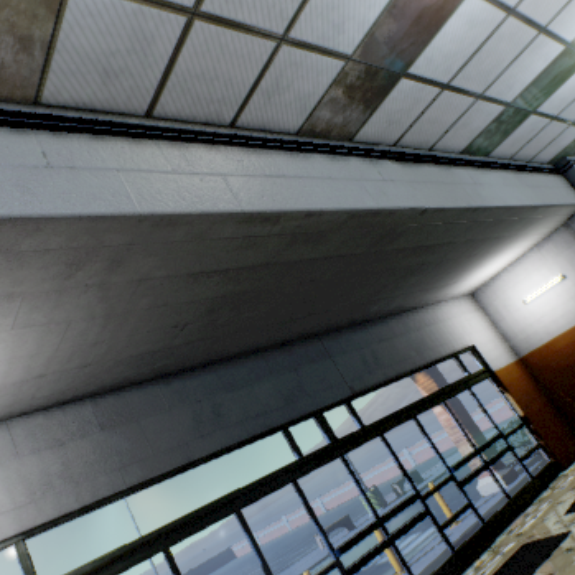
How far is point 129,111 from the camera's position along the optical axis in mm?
4066

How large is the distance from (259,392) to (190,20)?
4744 mm

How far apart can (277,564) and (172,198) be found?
83.4ft

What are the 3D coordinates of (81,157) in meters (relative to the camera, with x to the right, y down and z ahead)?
(-1.39, -0.86, 3.51)

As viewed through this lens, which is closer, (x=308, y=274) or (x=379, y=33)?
(x=379, y=33)

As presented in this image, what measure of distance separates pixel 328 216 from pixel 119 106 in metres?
2.08

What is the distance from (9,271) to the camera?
3.24 metres

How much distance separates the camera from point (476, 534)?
798cm

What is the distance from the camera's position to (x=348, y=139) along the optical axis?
610cm

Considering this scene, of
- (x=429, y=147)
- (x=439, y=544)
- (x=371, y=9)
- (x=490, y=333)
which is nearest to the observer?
(x=371, y=9)

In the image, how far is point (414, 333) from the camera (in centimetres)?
1023

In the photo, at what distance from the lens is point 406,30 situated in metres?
5.08

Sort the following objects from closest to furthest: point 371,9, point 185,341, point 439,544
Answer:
point 371,9
point 185,341
point 439,544

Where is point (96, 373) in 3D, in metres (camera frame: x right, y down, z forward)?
(-1.98, 0.89, 5.24)

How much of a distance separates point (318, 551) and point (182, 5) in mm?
20066

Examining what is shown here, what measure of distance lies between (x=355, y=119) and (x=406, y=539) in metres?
11.0

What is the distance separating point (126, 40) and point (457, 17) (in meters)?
3.32

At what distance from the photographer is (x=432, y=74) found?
19.5 ft

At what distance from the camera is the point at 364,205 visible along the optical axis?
5408 mm

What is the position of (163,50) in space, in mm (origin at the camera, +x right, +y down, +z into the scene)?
(-886, -1659, 3802)

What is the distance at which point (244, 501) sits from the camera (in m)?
6.10

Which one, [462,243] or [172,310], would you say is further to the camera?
[462,243]
